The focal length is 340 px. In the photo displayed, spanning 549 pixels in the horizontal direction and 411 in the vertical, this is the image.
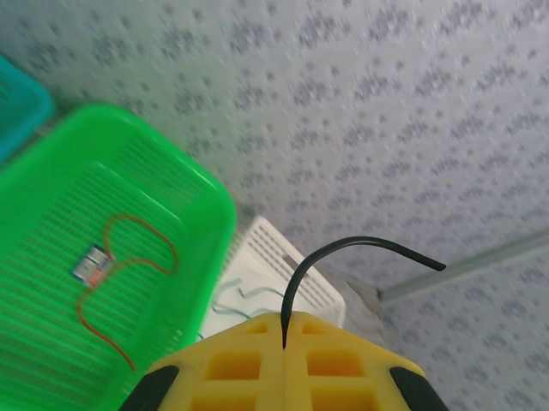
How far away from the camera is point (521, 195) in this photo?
26.57 inches

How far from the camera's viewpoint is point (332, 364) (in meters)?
0.072

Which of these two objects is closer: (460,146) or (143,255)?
(143,255)

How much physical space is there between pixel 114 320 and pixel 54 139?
231 mm

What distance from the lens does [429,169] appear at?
0.608m

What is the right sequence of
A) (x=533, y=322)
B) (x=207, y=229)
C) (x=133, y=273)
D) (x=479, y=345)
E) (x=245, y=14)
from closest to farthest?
(x=245, y=14) < (x=133, y=273) < (x=207, y=229) < (x=533, y=322) < (x=479, y=345)

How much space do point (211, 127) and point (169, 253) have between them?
20.8 cm

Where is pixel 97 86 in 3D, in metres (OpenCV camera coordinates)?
(-0.250, -0.166, 0.459)

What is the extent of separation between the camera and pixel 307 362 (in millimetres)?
69

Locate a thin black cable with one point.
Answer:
(343, 243)

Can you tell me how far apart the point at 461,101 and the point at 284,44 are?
280mm

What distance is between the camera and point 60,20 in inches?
15.43

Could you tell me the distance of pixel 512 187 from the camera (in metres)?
0.652

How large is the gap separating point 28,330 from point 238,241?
0.325m

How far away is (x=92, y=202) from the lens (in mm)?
478

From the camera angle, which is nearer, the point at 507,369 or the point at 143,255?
the point at 143,255

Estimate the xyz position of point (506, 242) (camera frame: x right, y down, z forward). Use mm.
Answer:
(554, 89, 809)

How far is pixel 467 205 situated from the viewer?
2.280 ft

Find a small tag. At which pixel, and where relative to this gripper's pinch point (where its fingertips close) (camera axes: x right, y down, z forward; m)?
(92, 265), offset (-0.245, 0.042, 0.343)
